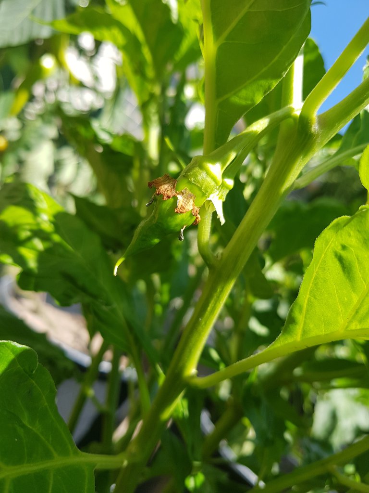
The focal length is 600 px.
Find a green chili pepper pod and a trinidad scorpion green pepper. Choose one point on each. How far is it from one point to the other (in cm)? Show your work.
Green chili pepper pod: pixel (163, 216), depth ≈ 12.4 cm
Trinidad scorpion green pepper: pixel (197, 187), depth ≈ 12.4 cm
Offset in the image plane ≈ 0.9 cm
Depth offset = 12.4 - 12.4 = 0.0 cm
Total distance = √(offset in the image plane² + depth offset²) = √(0.9² + 0.0²) = 0.9 cm
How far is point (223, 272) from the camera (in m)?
0.147
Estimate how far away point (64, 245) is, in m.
0.173
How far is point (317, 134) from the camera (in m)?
0.142
